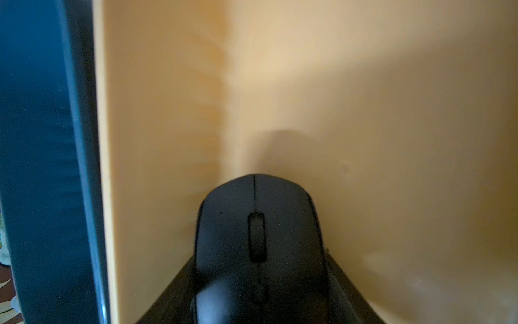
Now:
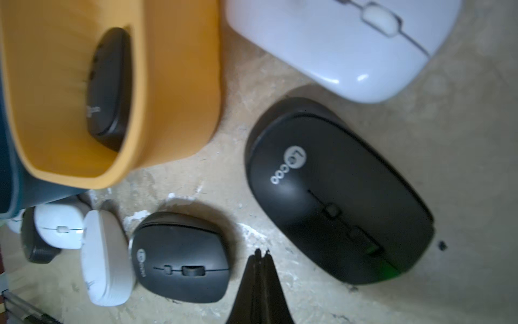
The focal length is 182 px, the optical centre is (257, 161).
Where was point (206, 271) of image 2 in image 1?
out of view
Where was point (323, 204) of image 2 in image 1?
moved
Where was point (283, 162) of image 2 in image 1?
moved
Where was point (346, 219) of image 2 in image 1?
moved
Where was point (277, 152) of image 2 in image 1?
moved
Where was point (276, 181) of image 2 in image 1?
moved
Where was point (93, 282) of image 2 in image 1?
out of view
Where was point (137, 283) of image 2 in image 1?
out of view
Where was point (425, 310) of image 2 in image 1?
out of view
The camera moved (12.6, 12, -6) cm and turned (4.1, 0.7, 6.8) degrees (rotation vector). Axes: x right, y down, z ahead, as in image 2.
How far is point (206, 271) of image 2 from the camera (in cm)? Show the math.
Same point in image 1: out of view, so can't triangulate
Estimated depth ≈ 12.7 cm
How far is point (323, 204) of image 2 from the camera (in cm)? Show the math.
Same point in image 1: it moved, so can't triangulate
Estimated depth ≈ 8.2 cm
